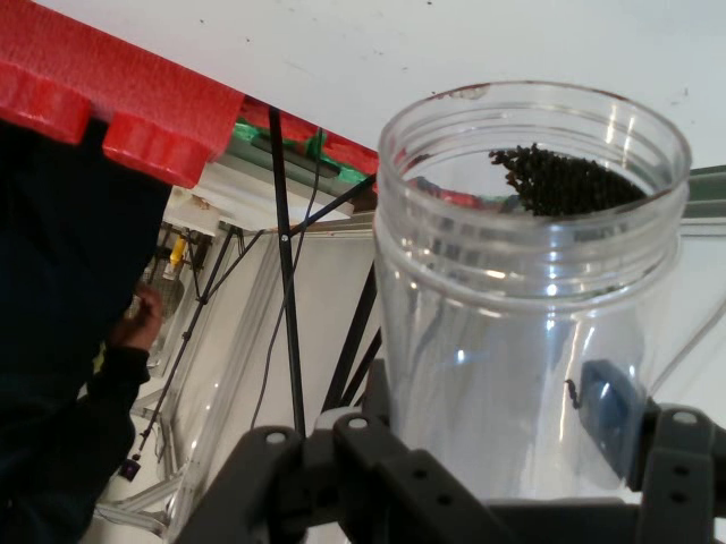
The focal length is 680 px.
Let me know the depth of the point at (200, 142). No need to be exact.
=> The camera is 0.82 meters from the point at (200, 142).
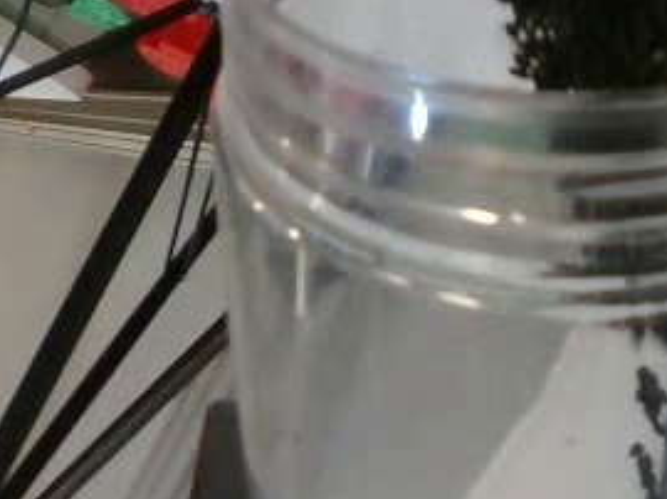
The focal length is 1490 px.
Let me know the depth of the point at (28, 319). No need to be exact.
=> The camera is 1.87 meters from the point at (28, 319).
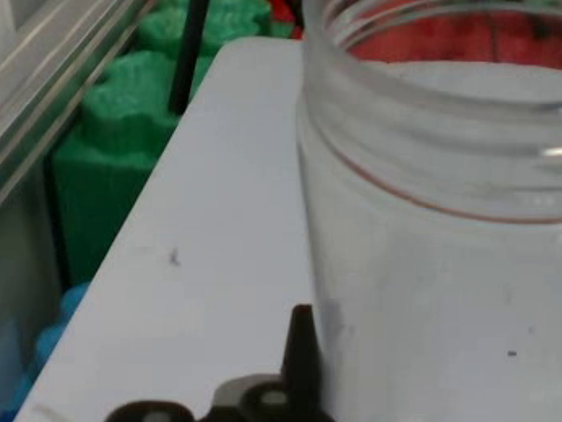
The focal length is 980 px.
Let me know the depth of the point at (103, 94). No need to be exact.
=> The camera is 0.82 meters from the point at (103, 94).
